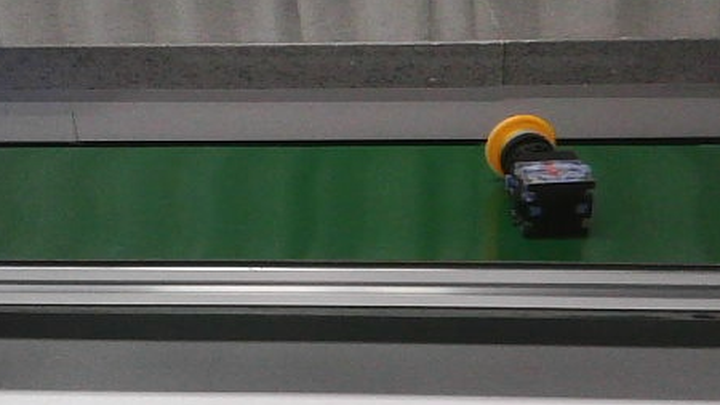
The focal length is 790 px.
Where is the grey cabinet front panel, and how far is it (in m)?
(573, 119), 0.680 m
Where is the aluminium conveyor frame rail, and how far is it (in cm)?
(20, 285), 37.4 cm
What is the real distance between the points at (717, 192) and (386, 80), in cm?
32.0
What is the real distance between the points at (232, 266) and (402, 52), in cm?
34.0
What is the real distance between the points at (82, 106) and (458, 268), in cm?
46.8
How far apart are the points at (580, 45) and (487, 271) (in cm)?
34.8
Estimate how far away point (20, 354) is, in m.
0.414
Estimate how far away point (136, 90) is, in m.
0.684
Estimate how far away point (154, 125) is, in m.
0.696
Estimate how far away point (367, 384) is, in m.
0.385
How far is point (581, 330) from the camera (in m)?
0.423
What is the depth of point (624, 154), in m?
0.466
